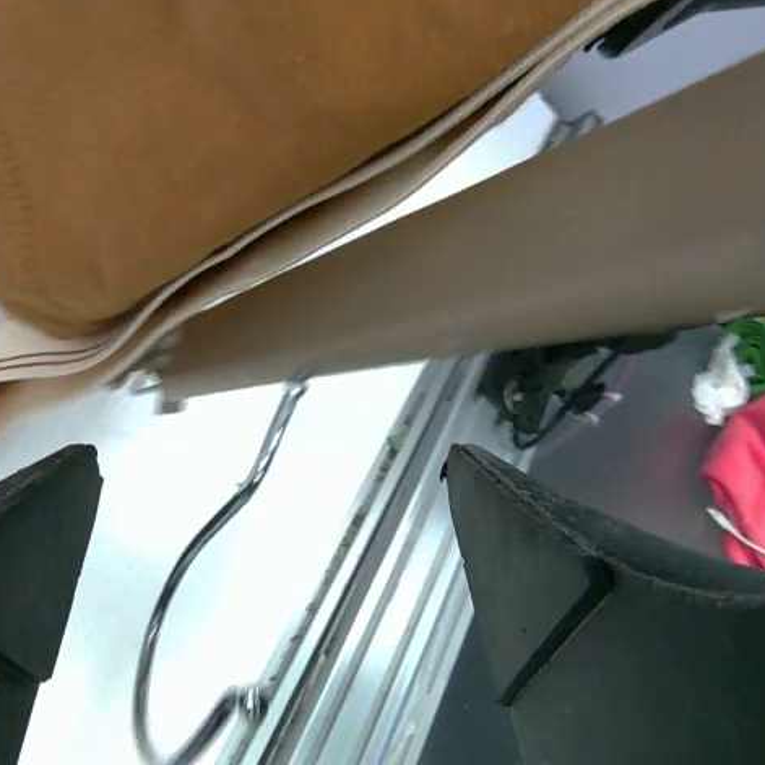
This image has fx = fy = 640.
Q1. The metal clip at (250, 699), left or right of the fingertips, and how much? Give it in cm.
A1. left 2.0 centimeters

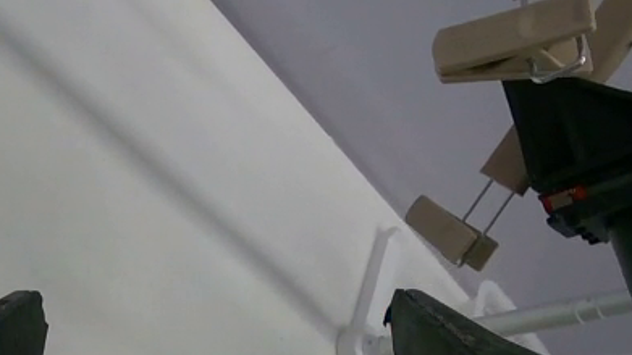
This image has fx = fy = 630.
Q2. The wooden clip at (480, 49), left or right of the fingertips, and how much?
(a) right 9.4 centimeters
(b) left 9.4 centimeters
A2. (a)

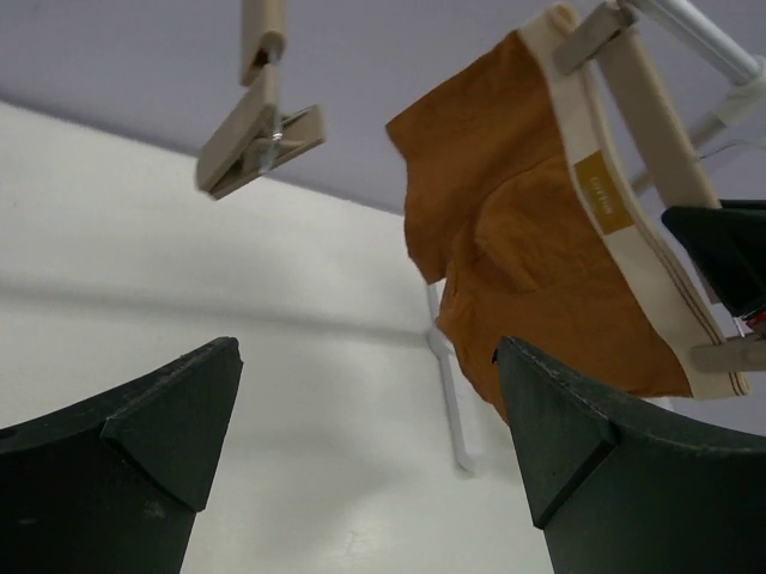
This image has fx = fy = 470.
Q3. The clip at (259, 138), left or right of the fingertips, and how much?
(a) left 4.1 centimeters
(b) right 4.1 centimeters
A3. (a)

